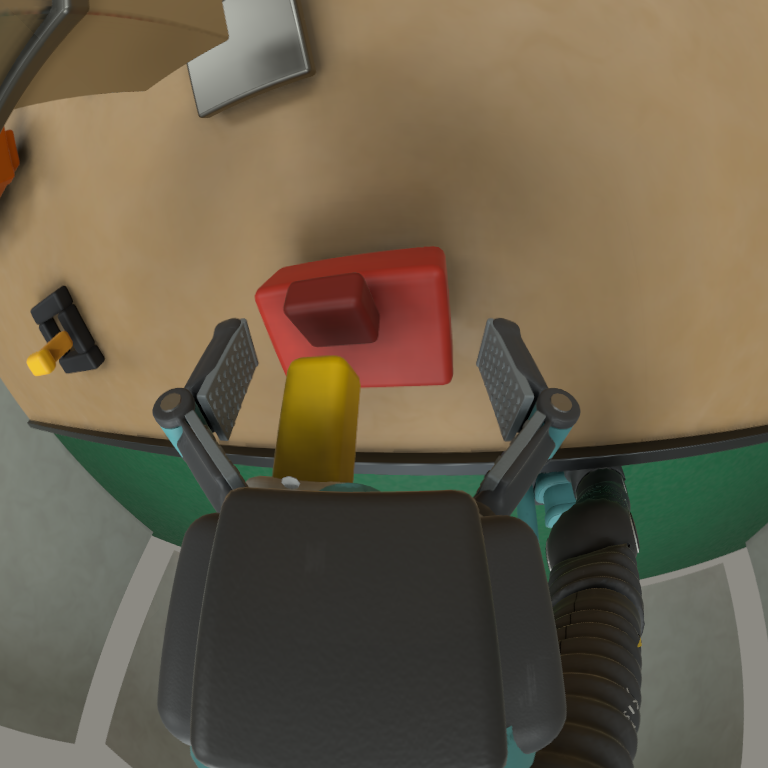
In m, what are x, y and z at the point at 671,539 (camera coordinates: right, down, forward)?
(2.628, 1.422, 1.991)

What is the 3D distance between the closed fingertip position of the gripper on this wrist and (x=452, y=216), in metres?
0.10

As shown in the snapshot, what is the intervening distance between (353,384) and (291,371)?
0.02m

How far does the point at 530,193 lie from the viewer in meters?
0.15

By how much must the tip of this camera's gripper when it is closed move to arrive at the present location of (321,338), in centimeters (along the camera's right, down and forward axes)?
(-2.1, -0.2, 1.5)

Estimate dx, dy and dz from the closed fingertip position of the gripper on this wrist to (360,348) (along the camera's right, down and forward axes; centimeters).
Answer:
(-0.5, 0.0, 3.6)

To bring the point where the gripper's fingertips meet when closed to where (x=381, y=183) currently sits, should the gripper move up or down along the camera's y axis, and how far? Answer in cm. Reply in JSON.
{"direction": "up", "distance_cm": 9.6}

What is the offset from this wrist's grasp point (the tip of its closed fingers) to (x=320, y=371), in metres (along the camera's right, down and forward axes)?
(-0.016, 0.014, -0.015)

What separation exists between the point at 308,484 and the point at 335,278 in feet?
0.26

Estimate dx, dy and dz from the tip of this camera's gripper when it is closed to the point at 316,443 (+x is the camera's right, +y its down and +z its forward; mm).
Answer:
(-16, 39, -25)

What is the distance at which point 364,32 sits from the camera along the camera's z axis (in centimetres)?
10.6

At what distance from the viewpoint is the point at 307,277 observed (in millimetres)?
157

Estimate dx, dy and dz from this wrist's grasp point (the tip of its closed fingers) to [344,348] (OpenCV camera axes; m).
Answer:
(-0.013, 0.000, 0.038)

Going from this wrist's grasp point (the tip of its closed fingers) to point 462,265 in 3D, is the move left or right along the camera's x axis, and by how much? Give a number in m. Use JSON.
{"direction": "right", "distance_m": 0.056}

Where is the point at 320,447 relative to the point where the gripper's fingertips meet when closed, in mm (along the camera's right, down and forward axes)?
(-14, 40, -26)

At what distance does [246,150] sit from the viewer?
15.8 centimetres

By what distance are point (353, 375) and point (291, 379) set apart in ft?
0.08

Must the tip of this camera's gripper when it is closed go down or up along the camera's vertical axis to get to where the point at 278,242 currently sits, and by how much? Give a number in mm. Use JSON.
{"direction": "up", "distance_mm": 75}

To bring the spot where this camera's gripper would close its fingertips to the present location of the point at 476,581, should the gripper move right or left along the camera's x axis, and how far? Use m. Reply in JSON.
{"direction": "right", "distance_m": 0.017}

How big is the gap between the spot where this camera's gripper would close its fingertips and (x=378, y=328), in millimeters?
19
